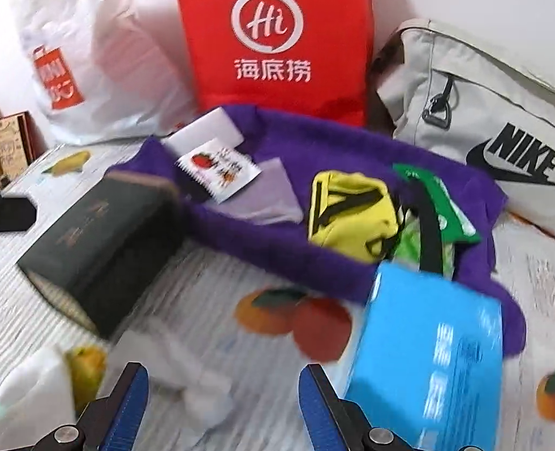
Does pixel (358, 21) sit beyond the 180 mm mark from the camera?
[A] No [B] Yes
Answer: B
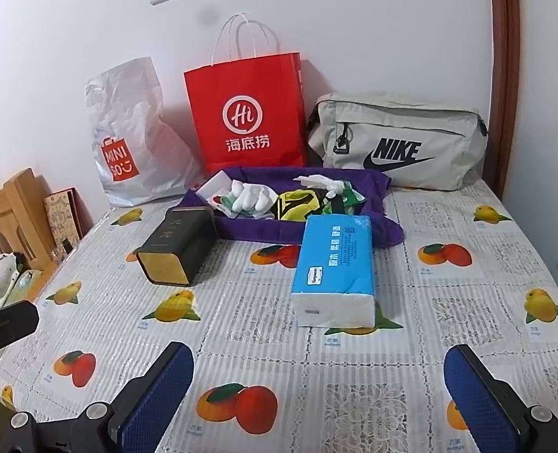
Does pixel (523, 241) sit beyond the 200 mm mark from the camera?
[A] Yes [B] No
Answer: A
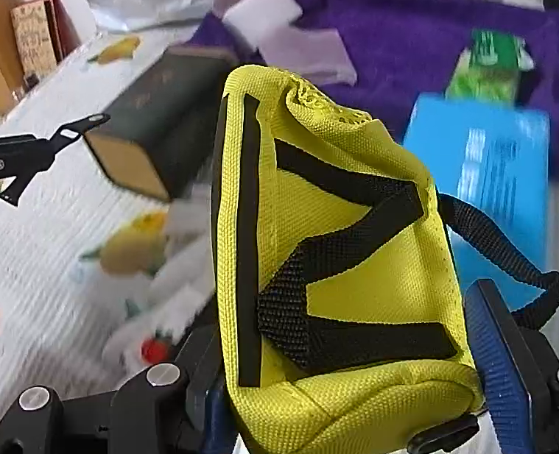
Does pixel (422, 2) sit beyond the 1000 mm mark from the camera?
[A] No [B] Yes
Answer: A
